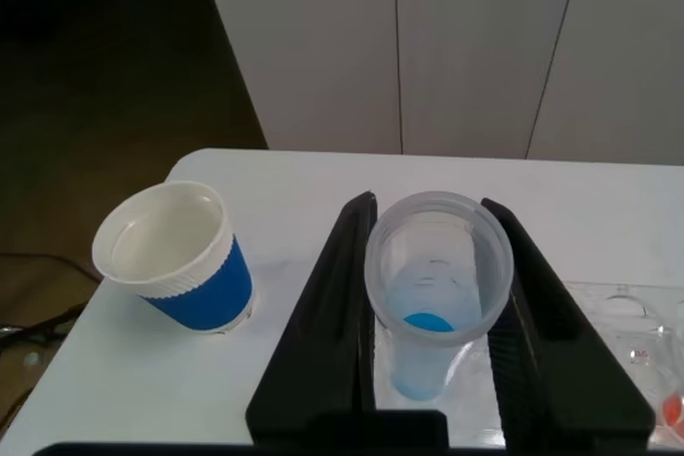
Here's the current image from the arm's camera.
How wide must the gripper open to fit around the blue-banded white cup at x=177, y=259, in cm? -> 10.4 cm.
Estimate the distance from the camera to the blue-banded white cup at x=177, y=259. Answer in cm. -> 24.9 cm.
